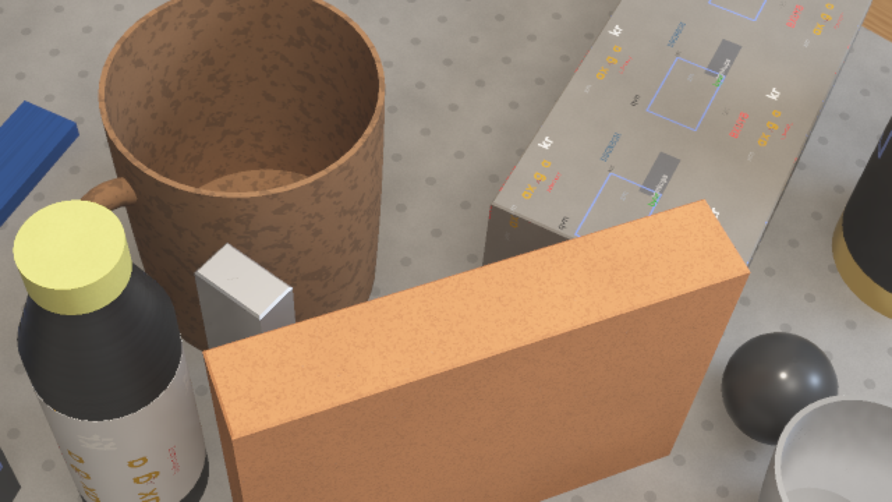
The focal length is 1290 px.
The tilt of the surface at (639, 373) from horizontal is 90 degrees.
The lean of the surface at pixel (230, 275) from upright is 90 degrees.
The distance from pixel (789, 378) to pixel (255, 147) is 0.23 meters.
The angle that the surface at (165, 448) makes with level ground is 90 degrees.
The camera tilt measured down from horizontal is 55 degrees.
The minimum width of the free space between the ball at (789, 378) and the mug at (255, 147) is 0.14 meters.
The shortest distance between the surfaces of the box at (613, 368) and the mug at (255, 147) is 0.06 meters.
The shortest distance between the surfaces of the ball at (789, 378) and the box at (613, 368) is 0.02 meters.
